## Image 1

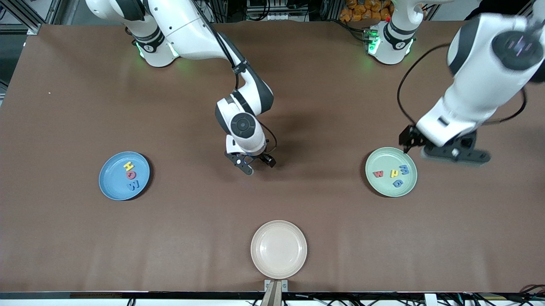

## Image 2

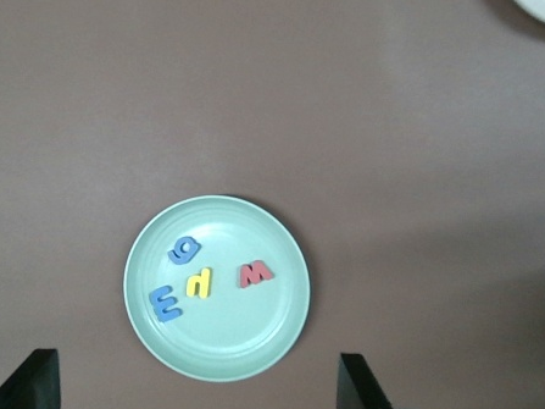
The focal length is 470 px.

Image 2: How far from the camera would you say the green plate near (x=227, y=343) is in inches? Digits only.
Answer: 20.7
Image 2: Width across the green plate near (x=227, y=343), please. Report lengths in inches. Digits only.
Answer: 7.9
